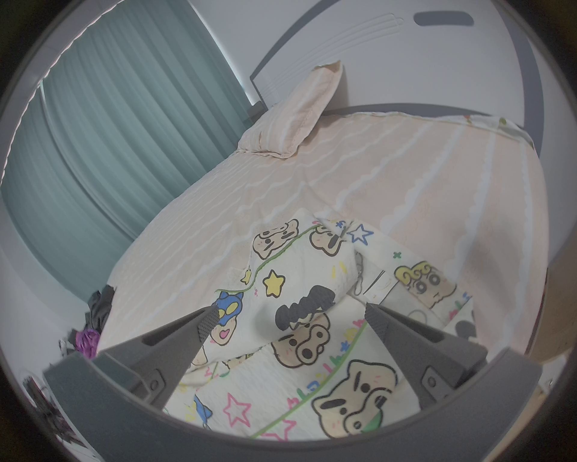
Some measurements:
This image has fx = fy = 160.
1. checking depth order, the spot at (x=322, y=181) or the spot at (x=226, y=137) nearer the camera?
spot at (x=322, y=181)
2. Estimate the camera's range to the spot at (x=414, y=288). Give it in m. Number only.
0.096
3. How much larger is the depth of the spot at (x=242, y=105) than that of the spot at (x=156, y=276) in m? Number only.
0.898
4. Tell me the distance between the spot at (x=414, y=288) and the spot at (x=322, y=181). Give it in m. Number only.
0.204
5. Depth reading at the spot at (x=176, y=261) in m? Number only.
0.309
